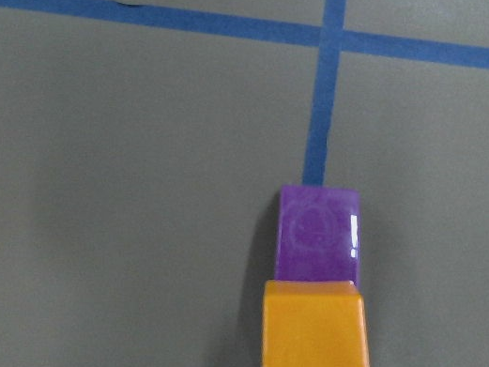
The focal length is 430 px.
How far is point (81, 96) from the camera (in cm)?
20.0
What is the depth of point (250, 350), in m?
0.193
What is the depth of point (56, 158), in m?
0.199
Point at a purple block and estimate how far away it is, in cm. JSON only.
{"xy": [318, 218], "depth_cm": 17.8}
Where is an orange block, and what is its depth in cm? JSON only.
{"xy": [314, 352], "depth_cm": 13.5}
